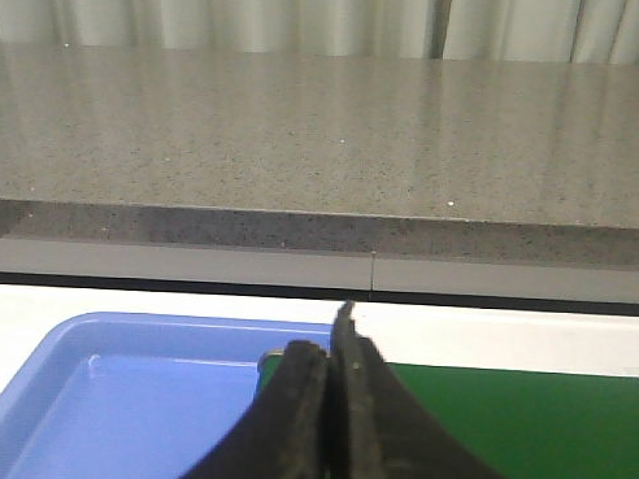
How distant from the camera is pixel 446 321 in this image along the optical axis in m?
0.59

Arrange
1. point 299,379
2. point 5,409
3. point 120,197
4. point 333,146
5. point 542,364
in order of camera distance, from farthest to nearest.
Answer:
point 333,146
point 120,197
point 542,364
point 5,409
point 299,379

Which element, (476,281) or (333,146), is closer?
(476,281)

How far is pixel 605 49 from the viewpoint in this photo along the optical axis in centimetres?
108.9

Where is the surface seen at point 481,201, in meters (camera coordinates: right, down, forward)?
(0.153, -0.036, 0.602)

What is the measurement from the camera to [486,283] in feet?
1.98

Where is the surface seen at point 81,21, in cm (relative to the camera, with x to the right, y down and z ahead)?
(-41.2, -37.8, 111.3)

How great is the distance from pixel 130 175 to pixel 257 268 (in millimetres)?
158

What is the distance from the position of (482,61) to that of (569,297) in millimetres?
619

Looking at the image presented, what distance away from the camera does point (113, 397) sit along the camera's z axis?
49.0cm

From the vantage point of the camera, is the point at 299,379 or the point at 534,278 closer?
the point at 299,379

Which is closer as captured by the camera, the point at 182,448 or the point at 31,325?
the point at 182,448

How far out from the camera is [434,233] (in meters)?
0.57

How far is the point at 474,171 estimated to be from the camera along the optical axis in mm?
667

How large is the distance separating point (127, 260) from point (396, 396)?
1.851 ft

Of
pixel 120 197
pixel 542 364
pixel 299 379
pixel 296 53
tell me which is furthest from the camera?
pixel 296 53

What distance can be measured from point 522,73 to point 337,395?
1040 mm

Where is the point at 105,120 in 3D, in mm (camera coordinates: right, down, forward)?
(-262, -147, 788)

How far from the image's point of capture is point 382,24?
3.664 ft

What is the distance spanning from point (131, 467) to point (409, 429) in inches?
15.65

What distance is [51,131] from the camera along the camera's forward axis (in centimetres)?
74.8

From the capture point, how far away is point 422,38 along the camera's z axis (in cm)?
109.8

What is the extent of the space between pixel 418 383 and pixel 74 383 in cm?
27.1
